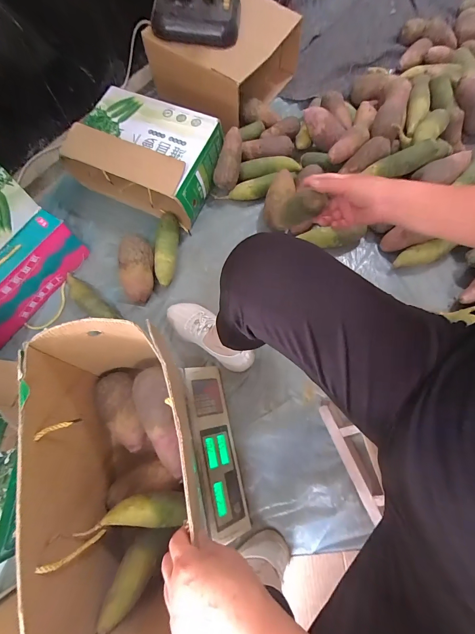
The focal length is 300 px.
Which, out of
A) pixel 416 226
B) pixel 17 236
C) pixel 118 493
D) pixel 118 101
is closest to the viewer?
pixel 416 226

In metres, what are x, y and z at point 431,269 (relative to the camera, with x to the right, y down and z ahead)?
(0.521, -0.128, 0.794)

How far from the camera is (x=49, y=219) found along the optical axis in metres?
0.705

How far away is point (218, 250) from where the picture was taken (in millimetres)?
836

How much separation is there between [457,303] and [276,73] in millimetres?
941

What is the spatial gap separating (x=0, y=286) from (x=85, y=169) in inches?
16.70

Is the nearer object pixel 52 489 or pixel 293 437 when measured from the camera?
pixel 52 489

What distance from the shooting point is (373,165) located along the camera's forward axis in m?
0.776

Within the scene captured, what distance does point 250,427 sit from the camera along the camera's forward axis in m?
0.676

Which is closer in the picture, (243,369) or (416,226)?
(416,226)

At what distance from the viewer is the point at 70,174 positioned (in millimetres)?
884

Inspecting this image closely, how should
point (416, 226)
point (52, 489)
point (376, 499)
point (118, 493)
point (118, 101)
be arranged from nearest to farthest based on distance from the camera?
point (52, 489)
point (416, 226)
point (118, 493)
point (376, 499)
point (118, 101)

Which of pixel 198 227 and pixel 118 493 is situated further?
pixel 198 227

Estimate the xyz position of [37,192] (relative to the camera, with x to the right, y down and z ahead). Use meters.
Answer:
(-0.605, -0.376, 0.895)

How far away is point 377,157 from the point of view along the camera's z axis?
799 millimetres

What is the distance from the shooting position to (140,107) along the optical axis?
804 millimetres

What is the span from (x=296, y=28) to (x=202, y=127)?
47.0cm

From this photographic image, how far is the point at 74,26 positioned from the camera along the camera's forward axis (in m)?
0.947

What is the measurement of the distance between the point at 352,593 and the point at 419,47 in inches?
59.50

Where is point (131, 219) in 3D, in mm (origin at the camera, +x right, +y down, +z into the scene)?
(-313, -287, 872)

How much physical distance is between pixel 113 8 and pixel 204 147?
63.2 centimetres

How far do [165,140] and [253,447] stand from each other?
0.797m

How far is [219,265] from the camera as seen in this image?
0.819 meters
